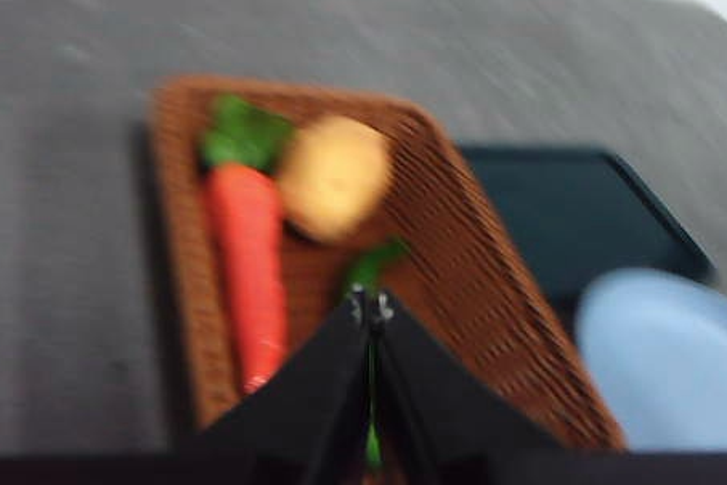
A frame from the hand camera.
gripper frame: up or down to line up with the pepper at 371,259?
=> Down
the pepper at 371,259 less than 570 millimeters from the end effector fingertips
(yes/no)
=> Yes
